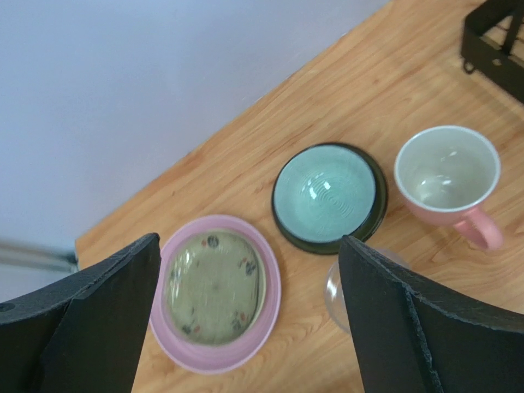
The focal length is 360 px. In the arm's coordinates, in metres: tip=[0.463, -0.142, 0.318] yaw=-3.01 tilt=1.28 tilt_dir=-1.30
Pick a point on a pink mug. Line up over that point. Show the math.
Pink mug: pixel (446, 167)
Spot straight below the gripper: (363, 304)
Gap right in the image ≈ 0.104 m
Gap up in the image ≈ 0.122 m
Image right, in the arm's axes = (cos(yaw), sin(yaw)) = (cos(-3.01), sin(-3.01)) = (-0.991, -0.131)
Image up, in the arm's axes = (-sin(yaw), cos(yaw)) = (0.131, -0.991)
Move = gap right × image right + gap up × image up = 0.104 × (-0.991, -0.131) + 0.122 × (0.131, -0.991) = (-0.087, -0.135) m
Goal = tip + move = (0.463, -0.142) + (-0.087, -0.135) = (0.376, -0.277) m
Distance to move = √((-0.087)² + (-0.135)²) = 0.161 m
Already lined up (within 0.02 m)? 0.161 ≥ 0.02, so no
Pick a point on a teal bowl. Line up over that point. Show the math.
Teal bowl: pixel (327, 192)
Spot straight below the gripper: (363, 304)
Gap right in the image ≈ -0.024 m
Gap up in the image ≈ 0.130 m
Image right, in the arm's axes = (cos(yaw), sin(yaw)) = (cos(-3.01), sin(-3.01)) = (-0.991, -0.131)
Image up, in the arm's axes = (-sin(yaw), cos(yaw)) = (0.131, -0.991)
Move = gap right × image right + gap up × image up = -0.024 × (-0.991, -0.131) + 0.130 × (0.131, -0.991) = (0.041, -0.126) m
Goal = tip + move = (0.463, -0.142) + (0.041, -0.126) = (0.504, -0.268) m
Distance to move = √(0.041² + (-0.126)²) = 0.133 m
Already lined up (within 0.02 m)? 0.133 ≥ 0.02, so no
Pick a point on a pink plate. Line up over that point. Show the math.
Pink plate: pixel (218, 362)
Spot straight below the gripper: (363, 304)
Gap right in the image ≈ -0.174 m
Gap up in the image ≈ -0.064 m
Image right, in the arm's axes = (cos(yaw), sin(yaw)) = (cos(-3.01), sin(-3.01)) = (-0.991, -0.131)
Image up, in the arm's axes = (-sin(yaw), cos(yaw)) = (0.131, -0.991)
Move = gap right × image right + gap up × image up = -0.174 × (-0.991, -0.131) + (-0.064) × (0.131, -0.991) = (0.164, 0.086) m
Goal = tip + move = (0.463, -0.142) + (0.164, 0.086) = (0.627, -0.056) m
Distance to move = √(0.164² + 0.086²) = 0.185 m
Already lined up (within 0.02 m)? 0.185 ≥ 0.02, so no
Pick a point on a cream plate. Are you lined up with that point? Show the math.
Cream plate: pixel (212, 286)
Spot straight below the gripper: (363, 304)
Gap right in the image ≈ -0.192 m
Gap up in the image ≈ 0.028 m
Image right, in the arm's axes = (cos(yaw), sin(yaw)) = (cos(-3.01), sin(-3.01)) = (-0.991, -0.131)
Image up, in the arm's axes = (-sin(yaw), cos(yaw)) = (0.131, -0.991)
Move = gap right × image right + gap up × image up = -0.192 × (-0.991, -0.131) + 0.028 × (0.131, -0.991) = (0.194, -0.003) m
Goal = tip + move = (0.463, -0.142) + (0.194, -0.003) = (0.657, -0.145) m
Distance to move = √(0.194² + (-0.003)²) = 0.194 m
Lined up (within 0.02 m)? 0.194 ≥ 0.02, so no
